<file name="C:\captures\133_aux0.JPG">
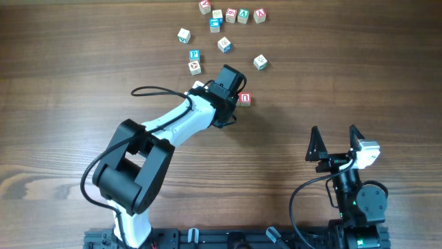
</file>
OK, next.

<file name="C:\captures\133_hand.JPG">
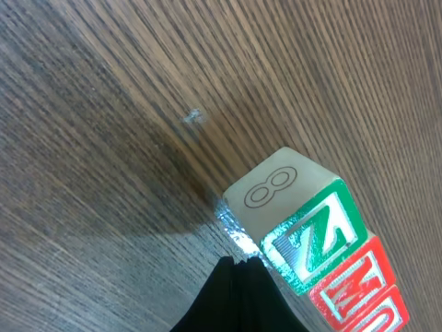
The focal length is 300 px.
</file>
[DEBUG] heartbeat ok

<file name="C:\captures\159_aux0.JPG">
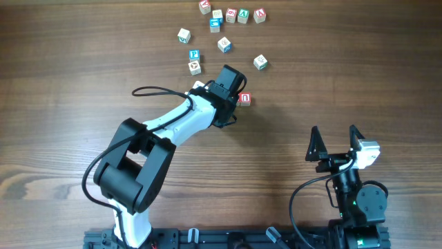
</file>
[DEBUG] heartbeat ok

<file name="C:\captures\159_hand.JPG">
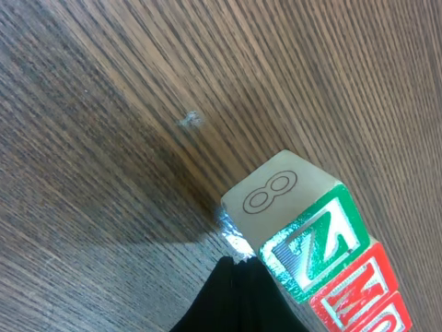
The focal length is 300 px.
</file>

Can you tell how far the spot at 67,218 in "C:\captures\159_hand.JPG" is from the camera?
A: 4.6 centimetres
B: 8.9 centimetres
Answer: B: 8.9 centimetres
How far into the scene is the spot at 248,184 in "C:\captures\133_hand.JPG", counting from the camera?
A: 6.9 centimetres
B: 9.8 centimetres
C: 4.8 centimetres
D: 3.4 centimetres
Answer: B: 9.8 centimetres
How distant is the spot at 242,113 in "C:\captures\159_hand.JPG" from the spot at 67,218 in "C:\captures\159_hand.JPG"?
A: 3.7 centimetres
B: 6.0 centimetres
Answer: B: 6.0 centimetres
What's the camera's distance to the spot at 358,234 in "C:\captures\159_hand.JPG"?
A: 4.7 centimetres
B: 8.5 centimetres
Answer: B: 8.5 centimetres
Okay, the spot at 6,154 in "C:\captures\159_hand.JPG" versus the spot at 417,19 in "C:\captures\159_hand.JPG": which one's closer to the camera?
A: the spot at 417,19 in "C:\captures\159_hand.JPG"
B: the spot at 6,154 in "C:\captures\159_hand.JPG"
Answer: B: the spot at 6,154 in "C:\captures\159_hand.JPG"
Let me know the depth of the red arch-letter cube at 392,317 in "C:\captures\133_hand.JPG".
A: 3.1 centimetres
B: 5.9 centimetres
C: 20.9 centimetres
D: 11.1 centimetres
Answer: D: 11.1 centimetres
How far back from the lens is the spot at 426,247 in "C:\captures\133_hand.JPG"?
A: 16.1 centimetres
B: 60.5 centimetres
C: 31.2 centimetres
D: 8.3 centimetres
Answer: A: 16.1 centimetres
